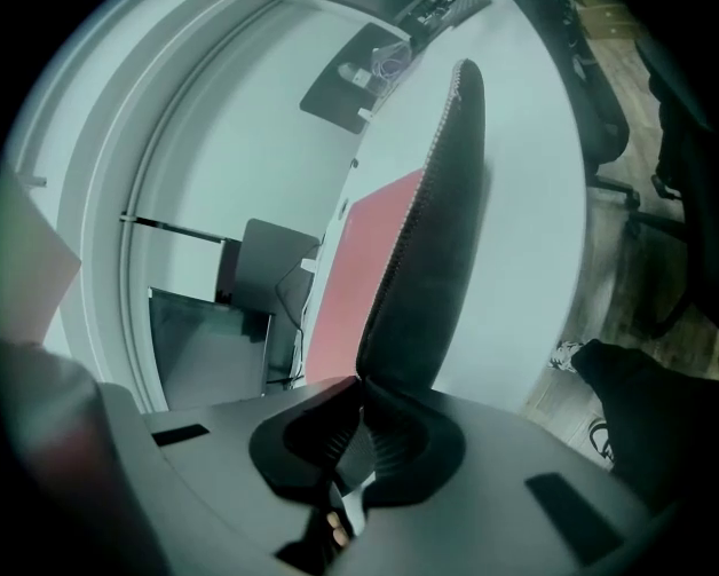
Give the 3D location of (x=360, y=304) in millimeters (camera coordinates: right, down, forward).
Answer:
(1, 22, 240)

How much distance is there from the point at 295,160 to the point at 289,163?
3.4 centimetres

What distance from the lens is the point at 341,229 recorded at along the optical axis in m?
0.443

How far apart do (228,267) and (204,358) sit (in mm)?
479

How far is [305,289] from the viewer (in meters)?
0.587

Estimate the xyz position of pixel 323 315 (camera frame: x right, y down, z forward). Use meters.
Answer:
(-0.083, 0.063, 0.394)

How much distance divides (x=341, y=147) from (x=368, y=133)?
1.045 ft

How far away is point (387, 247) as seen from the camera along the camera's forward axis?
0.694 ft

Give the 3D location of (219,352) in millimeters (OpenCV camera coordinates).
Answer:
(-397, 180, 399)

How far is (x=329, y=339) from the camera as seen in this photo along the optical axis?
32.2 centimetres

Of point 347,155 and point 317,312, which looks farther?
point 347,155

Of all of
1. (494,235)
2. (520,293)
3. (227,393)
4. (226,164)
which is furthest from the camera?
(226,164)

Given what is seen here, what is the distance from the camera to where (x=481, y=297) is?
9.9 cm

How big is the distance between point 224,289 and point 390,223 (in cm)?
86.8

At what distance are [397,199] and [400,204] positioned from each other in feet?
0.043

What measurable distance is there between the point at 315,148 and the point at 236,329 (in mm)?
845

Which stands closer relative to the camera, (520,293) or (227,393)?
(520,293)

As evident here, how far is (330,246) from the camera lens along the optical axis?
0.498 m

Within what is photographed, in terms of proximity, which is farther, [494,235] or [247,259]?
[247,259]

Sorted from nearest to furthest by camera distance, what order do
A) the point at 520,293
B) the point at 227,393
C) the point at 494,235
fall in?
the point at 520,293 < the point at 494,235 < the point at 227,393

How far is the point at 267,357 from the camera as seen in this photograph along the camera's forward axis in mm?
463

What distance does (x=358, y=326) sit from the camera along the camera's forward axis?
0.229m

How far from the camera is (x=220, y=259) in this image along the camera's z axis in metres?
0.691
